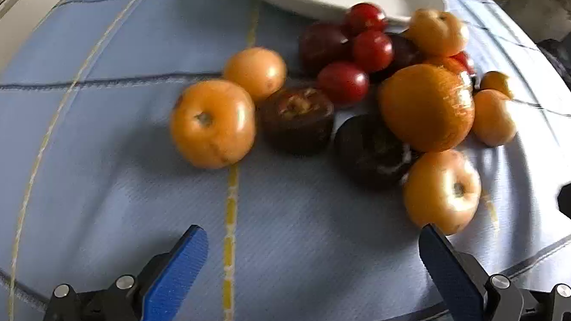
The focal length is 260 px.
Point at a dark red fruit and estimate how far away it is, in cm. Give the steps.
Pixel: (342, 81)
Edge pixels: (328, 65), (360, 100)
Size in pixels = √((360 − 328)² + (100 − 65)²) = 47 px
Real size ≈ 2.9 cm
Distance = focal length × real size / size in pixels = 260 × 2.9 / 47 = 16.0 cm
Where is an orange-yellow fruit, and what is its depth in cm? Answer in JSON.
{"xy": [425, 103], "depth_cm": 10.9}
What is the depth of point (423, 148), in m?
0.122
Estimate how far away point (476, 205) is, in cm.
12.2
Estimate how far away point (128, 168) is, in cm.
12.4
